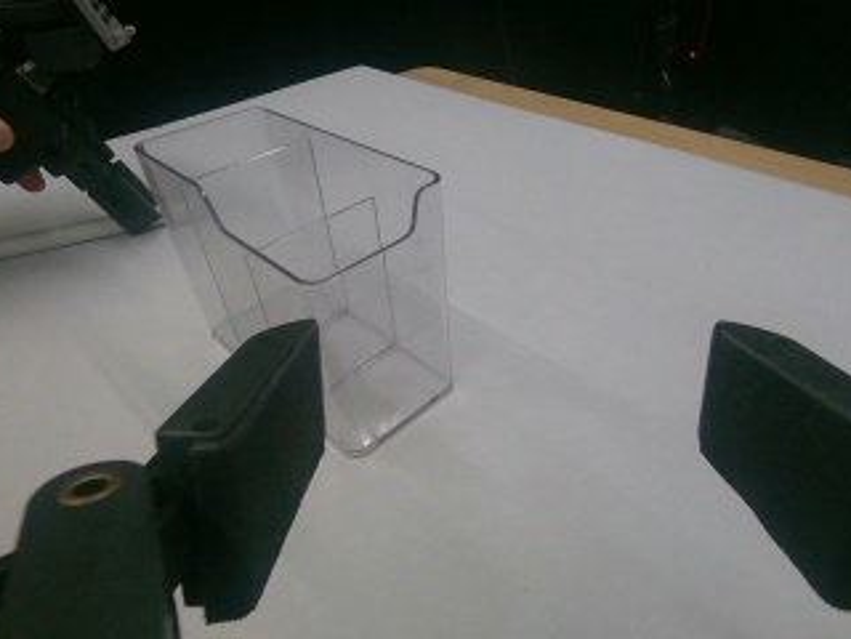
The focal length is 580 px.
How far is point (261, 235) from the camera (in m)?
0.258
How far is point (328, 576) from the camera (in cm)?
19.4
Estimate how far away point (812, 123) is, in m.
1.760
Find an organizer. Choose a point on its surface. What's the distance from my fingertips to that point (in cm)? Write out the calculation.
Where the fingertips would meet: pixel (494, 353), depth ≈ 11.2 cm
Organizer: pixel (315, 238), depth ≈ 22.5 cm
Forward = object depth - fingertip depth = 22.5 - 11.2 = 11.3 cm
Right of the fingertips ≈ -6.1 cm
Down from the fingertips ≈ -3.8 cm
Distance = sqrt(forward^2 + right^2 + down^2) = sqrt(11.3^2 + (-6.1)^2 + (-3.8)^2) = 13.4 cm
